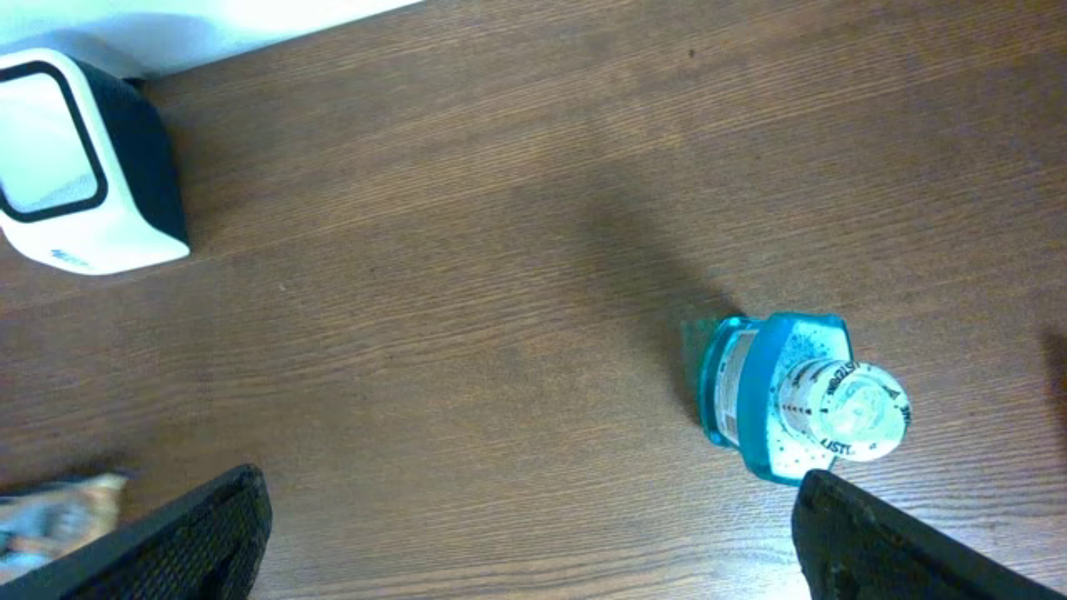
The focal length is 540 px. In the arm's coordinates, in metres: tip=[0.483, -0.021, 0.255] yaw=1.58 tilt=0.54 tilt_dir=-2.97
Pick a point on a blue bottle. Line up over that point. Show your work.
Blue bottle: pixel (806, 407)
Where the gripper would land: (570, 395)
Gap right in the picture ≈ 0.083 m
Gap up in the picture ≈ 0.008 m (measured in the arm's xy plane; from this camera angle, the point appears below the landing spot)
Picture right, in the arm's axes = (cos(yaw), sin(yaw)) = (cos(1.58), sin(1.58)) = (-0.009, 1.000)
Picture up, in the arm's axes = (-sin(yaw), cos(yaw)) = (-1.000, -0.009)
Move = gap right · picture right + gap up · picture up = 0.083 · (-0.009, 1.000) + 0.008 · (-1.000, -0.009) = (-0.009, 0.083) m
Target = tip + move = (0.483, -0.021) + (-0.009, 0.083) = (0.474, 0.062) m
Distance to move = √((-0.009)² + 0.083²) = 0.083 m
Lined up before the move (within 0.02 m)? 0.083 ≥ 0.02, so no
